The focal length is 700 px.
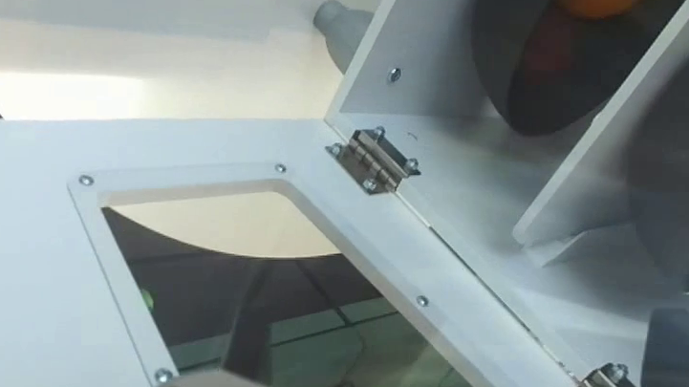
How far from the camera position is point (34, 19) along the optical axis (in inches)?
14.07

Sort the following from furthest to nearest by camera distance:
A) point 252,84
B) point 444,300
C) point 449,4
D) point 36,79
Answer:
point 252,84
point 449,4
point 36,79
point 444,300

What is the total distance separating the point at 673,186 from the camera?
0.325m

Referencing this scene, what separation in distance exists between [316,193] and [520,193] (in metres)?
0.148

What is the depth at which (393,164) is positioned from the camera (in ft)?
1.343

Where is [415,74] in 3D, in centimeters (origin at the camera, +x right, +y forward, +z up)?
(4.5, 45.3, 7.6)

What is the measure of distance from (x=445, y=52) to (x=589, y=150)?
152 mm

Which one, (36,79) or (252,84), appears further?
(252,84)

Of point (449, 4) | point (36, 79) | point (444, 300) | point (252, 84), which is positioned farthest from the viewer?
point (252, 84)

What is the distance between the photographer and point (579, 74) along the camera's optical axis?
18.57 inches

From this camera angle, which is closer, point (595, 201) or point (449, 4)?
point (595, 201)

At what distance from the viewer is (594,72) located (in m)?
0.472

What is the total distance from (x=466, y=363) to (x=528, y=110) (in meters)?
0.202

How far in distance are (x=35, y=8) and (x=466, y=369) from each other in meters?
0.275

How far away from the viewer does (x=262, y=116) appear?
0.503m

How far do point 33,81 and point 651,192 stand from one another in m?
0.323

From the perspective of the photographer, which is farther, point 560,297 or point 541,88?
point 541,88

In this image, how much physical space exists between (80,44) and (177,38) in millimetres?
58

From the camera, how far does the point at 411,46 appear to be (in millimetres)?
433

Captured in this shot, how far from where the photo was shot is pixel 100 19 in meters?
0.380

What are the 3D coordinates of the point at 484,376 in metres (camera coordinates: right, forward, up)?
(0.062, 0.311, -0.082)

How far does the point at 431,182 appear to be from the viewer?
1.361 feet

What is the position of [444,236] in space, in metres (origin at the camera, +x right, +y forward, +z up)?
(0.055, 0.384, -0.024)
